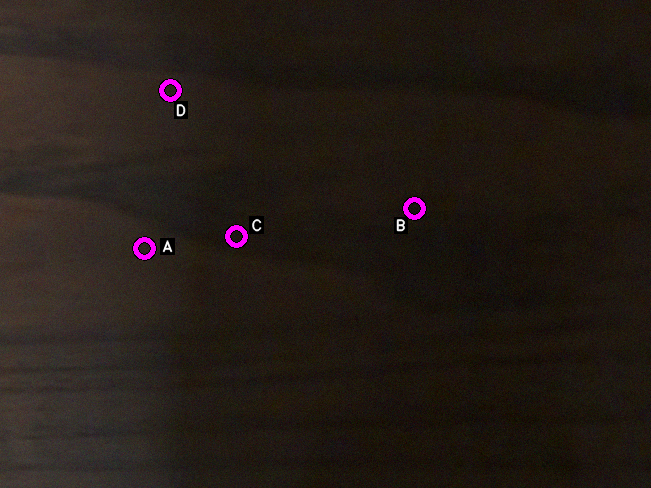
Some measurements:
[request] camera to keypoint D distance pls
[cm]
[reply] It's about 10.5 cm away.
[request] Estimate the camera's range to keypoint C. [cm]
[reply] Looks like 10.4 cm.
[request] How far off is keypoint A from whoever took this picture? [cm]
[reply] Roughly 10.6 cm.
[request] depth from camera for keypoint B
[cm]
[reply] That's 10.0 cm.
